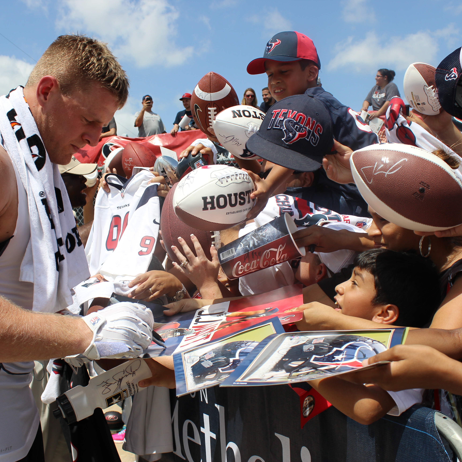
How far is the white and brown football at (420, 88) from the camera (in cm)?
296.3
